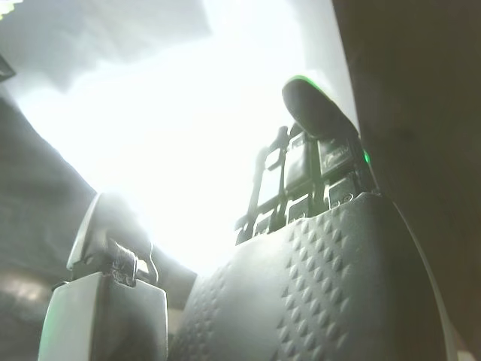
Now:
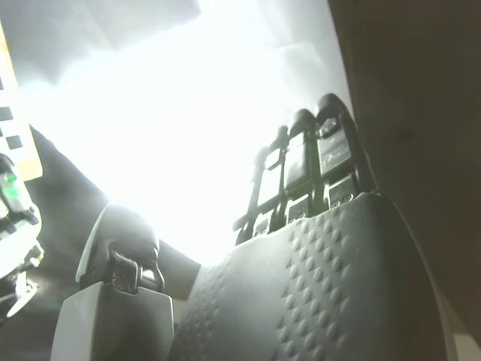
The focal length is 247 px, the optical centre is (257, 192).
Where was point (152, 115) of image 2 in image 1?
[159, 127]
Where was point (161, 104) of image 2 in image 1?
[167, 118]
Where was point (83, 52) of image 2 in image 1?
[93, 64]
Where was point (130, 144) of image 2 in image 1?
[134, 154]
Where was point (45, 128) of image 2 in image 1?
[50, 134]
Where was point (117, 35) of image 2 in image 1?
[128, 50]
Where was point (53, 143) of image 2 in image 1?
[57, 149]
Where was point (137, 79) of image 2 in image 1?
[146, 92]
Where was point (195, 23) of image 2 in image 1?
[205, 44]
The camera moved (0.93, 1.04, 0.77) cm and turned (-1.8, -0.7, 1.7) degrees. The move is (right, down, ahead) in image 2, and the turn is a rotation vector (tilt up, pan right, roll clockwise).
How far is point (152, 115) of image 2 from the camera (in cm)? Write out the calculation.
Same point in image 1: (159, 127)
Lens distortion: small
With the camera's turn undone = (159, 127) rotated by (1.8, 0.7, -1.7) degrees = (160, 122)
Disparity in x = 160 − 152 = 8 px, too small to triangulate
Depth by eye ≈ 44.5 cm
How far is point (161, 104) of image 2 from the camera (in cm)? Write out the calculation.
Same point in image 1: (167, 118)
Lens distortion: small
With the camera's turn undone = (167, 118) rotated by (1.8, 0.7, -1.7) degrees = (167, 112)
Disparity in y = 112 − 104 = 8 px, too small to triangulate
Depth by eye ≈ 42.4 cm
